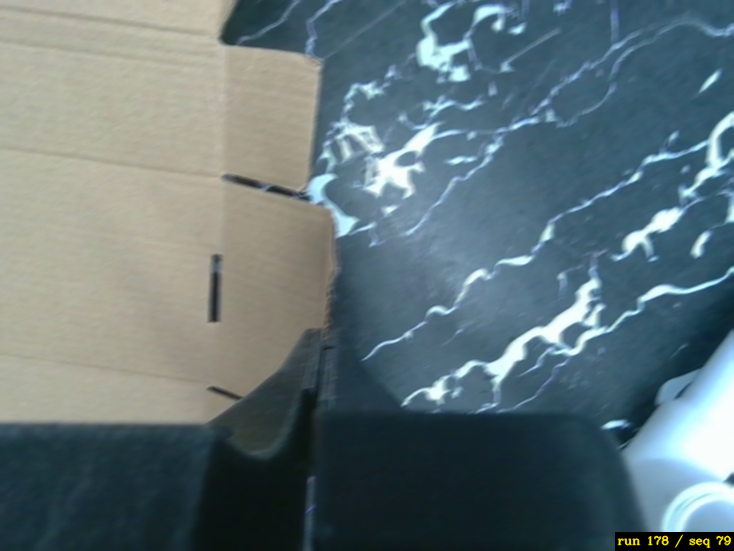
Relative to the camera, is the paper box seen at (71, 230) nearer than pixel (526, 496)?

No

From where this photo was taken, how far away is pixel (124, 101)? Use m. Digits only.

0.195

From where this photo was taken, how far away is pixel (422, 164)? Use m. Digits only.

0.214

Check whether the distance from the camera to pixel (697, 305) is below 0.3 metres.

Yes

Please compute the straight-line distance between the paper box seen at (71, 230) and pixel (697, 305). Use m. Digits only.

0.275

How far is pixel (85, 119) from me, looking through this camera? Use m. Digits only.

0.197

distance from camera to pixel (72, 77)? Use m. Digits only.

0.194

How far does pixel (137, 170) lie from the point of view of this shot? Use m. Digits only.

0.200

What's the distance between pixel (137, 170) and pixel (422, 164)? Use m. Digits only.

0.119

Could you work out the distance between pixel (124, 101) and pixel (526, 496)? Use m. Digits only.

0.213

